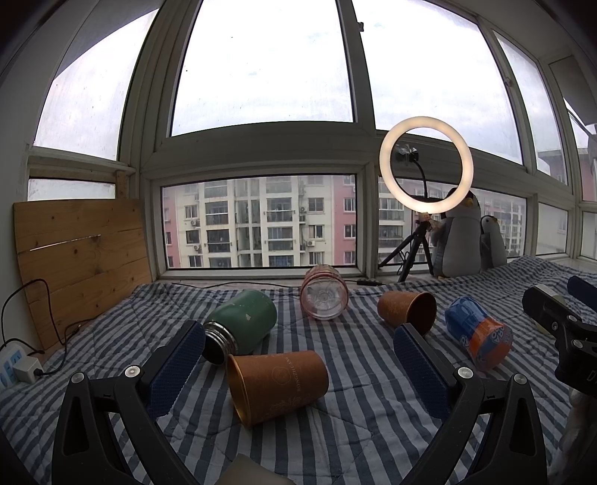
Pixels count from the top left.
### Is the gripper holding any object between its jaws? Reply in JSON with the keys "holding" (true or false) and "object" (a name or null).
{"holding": false, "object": null}

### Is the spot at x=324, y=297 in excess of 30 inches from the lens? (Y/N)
N

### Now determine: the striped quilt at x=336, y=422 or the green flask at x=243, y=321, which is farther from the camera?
green flask

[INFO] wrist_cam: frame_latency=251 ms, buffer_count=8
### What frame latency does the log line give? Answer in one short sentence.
The log line gives a frame latency of 251 ms.

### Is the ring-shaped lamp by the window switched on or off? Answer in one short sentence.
The ring-shaped lamp is switched on.

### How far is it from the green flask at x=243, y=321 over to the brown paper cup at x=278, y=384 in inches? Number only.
4.8

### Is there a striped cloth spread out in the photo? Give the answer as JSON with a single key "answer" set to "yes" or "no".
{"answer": "yes"}

